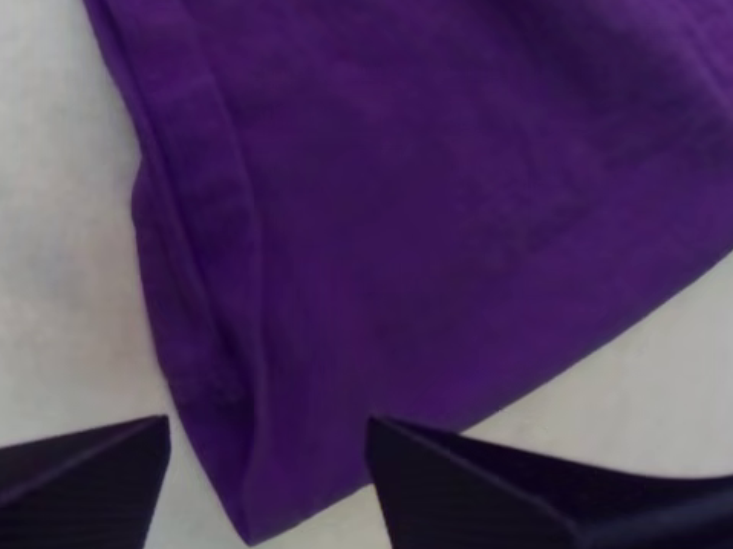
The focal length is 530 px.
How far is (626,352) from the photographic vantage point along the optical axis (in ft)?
0.64

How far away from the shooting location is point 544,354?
0.17 m

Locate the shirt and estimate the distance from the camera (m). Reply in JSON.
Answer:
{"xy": [427, 178], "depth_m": 0.145}

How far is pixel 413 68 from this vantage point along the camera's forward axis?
0.14 metres

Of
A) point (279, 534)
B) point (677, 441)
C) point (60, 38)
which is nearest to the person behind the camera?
point (60, 38)

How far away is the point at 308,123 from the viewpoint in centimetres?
13.1

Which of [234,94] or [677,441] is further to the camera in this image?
[677,441]

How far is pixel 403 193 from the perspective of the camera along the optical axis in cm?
14.3

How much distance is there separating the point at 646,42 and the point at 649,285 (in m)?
0.09

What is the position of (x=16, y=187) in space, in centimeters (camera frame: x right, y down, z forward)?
(-8.7, -2.3, 11.1)

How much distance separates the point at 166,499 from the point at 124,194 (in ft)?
0.29

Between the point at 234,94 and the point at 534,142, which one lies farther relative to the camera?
the point at 534,142

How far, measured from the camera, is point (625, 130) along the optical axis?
170 millimetres

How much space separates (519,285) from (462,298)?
21mm

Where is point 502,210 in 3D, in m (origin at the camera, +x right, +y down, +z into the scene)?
(0.041, -0.019, 0.155)

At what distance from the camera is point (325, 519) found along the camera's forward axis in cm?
15.4

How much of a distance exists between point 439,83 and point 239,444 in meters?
0.12

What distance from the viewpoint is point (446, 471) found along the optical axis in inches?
2.85
